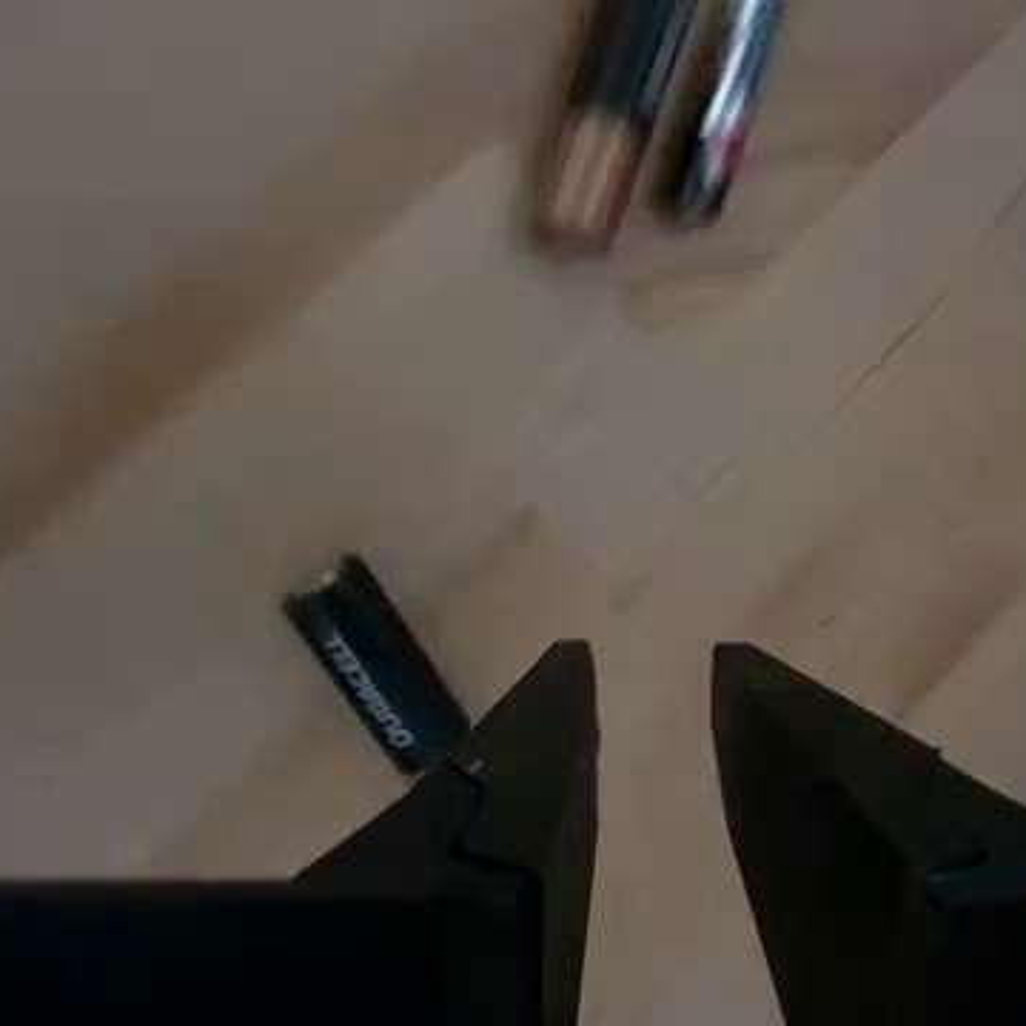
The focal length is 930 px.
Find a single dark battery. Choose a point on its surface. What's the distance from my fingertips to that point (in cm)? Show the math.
Where the fingertips would meet: at (652, 682), depth ≈ 11.0 cm
Single dark battery: at (371, 662), depth ≈ 13.8 cm
Ahead = object depth − fingertip depth = 13.8 − 11.0 = 2.8 cm
Right of the fingertips ≈ -3.9 cm
Down from the fingertips ≈ 0.2 cm
Distance = √(ahead² + right² + down²) = √(2.8² + (-3.9)² + 0.2²) = 4.8 cm
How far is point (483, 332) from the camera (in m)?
0.147
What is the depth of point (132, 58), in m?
0.124
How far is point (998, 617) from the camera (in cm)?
19.6
